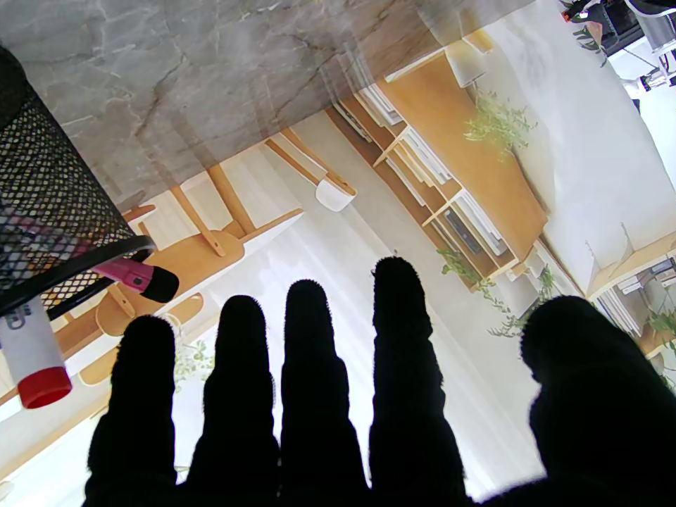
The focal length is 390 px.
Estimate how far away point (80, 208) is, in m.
0.153
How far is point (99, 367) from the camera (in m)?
0.403
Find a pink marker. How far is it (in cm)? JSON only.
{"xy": [137, 275], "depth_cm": 18.3}
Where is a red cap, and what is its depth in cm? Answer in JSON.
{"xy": [44, 388], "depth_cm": 11.5}
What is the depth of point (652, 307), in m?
0.764
